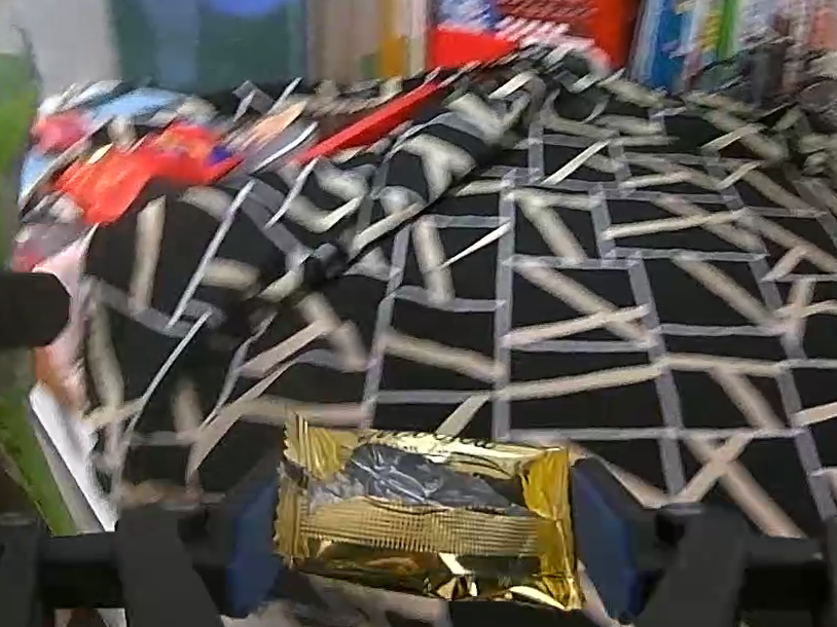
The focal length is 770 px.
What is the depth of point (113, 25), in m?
0.62
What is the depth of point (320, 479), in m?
0.13
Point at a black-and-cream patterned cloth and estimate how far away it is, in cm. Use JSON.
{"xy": [790, 324], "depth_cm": 42.7}
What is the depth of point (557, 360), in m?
0.41
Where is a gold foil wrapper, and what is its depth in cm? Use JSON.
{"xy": [516, 552], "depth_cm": 12.2}
